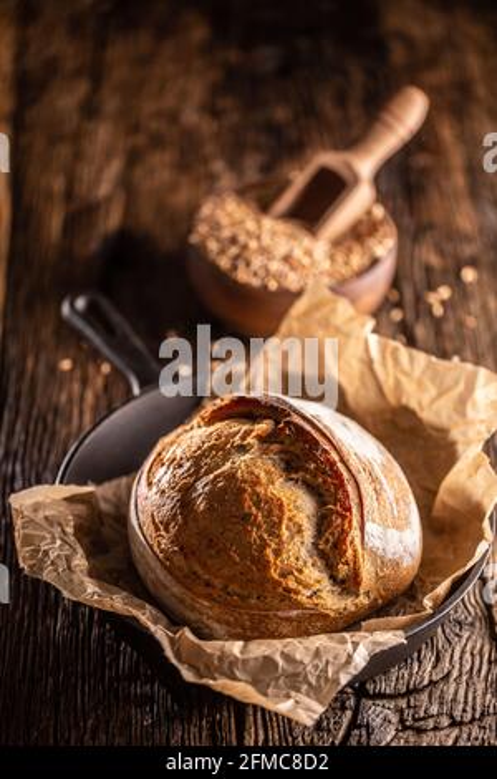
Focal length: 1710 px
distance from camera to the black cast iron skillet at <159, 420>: 1159 millimeters
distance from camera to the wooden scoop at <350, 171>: 1327 millimeters
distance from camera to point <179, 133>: 1537 millimeters
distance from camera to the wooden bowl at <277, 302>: 1284 millimeters
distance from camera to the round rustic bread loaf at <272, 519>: 1016 millimeters
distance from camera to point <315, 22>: 1650 millimeters
